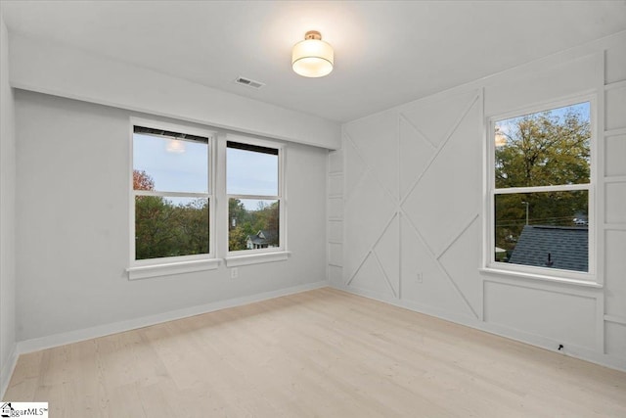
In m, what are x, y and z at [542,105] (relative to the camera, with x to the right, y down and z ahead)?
(2.22, -1.00, 3.00)

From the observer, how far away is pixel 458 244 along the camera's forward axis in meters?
3.54

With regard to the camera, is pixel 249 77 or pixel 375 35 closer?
pixel 375 35

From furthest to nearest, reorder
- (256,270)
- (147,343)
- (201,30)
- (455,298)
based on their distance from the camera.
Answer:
(256,270)
(455,298)
(147,343)
(201,30)

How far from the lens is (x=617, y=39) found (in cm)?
252

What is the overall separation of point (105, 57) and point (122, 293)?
7.63 feet

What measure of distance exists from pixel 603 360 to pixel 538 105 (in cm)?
231

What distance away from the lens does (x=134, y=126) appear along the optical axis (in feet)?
11.3

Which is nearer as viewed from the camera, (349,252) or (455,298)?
(455,298)

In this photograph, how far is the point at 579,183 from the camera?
9.14ft

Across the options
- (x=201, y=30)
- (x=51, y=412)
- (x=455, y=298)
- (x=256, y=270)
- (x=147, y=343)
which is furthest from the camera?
(x=256, y=270)

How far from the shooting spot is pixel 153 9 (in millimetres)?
2227

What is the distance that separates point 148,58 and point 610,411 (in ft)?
14.7

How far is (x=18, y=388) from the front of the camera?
2.17m

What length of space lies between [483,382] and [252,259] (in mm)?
2957

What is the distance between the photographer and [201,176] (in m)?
3.96

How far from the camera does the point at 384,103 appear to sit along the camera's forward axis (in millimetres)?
4098

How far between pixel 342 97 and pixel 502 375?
3.26m

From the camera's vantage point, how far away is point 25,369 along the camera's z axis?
7.97 feet

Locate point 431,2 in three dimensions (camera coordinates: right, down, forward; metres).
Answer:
(0.82, -1.43, 2.14)

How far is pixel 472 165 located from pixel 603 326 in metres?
1.80

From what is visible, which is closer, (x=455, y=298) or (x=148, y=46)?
(x=148, y=46)

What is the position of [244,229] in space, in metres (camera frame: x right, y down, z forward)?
(-0.98, 0.29, 4.38)
